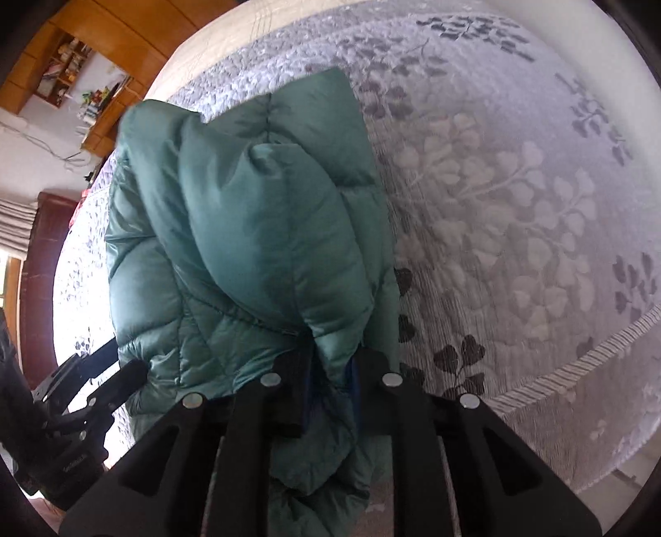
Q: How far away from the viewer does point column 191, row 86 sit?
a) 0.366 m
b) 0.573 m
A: a) 0.366 m
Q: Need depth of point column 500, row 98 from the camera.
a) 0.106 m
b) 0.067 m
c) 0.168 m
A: c) 0.168 m
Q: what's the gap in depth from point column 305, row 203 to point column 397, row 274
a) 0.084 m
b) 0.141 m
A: a) 0.084 m
